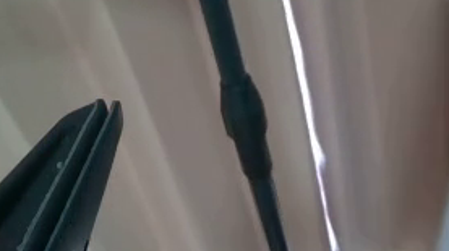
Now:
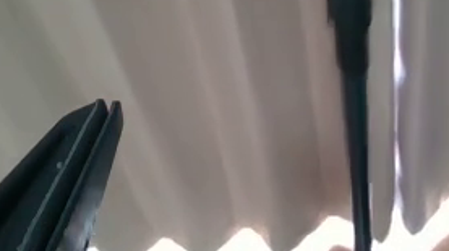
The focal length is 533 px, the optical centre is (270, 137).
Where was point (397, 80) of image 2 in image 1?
[318, 164]
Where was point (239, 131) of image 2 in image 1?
[174, 228]
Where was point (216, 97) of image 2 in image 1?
[147, 198]
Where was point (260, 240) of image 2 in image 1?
out of view
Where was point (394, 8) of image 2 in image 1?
[305, 100]
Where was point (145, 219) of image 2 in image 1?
out of view
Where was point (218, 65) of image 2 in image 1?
[145, 168]
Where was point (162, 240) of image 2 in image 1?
out of view
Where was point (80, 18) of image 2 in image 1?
[3, 138]
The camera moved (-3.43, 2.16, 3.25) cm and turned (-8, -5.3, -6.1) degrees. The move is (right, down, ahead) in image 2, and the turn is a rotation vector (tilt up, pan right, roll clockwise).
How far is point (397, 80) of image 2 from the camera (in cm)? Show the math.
Same point in image 1: (318, 164)
Lens distortion: small
With the camera's turn undone = (318, 164) rotated by (8, 5.3, 6.1) degrees = (369, 97)
Parallax in x = 369 - 397 = -28 px
Pixels from centre = 369 - 270 = 99 px
Depth = (focal length * move right - pixels from centre * move ahead) / parallax = (533 * (-3.43) - 99 * 3.25) / (-28) = (-1828.19 - 321.75) / (-28) = -2149.94 / (-28) = 76.8 cm
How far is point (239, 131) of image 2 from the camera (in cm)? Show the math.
Same point in image 1: (174, 228)
Lens distortion: small
With the camera's turn undone = (174, 228) rotated by (8, 5.3, 6.1) degrees = (220, 144)
Parallax in x = 220 - 239 = -19 px
Pixels from centre = 220 - 270 = -50 px
Depth = (focal length * move right - pixels from centre * move ahead) / parallax = (533 * (-3.43) - (-50) * 3.25) / (-19) = (-1828.19 - (-162.5)) / (-19) = -1665.69 / (-19) = 87.7 cm
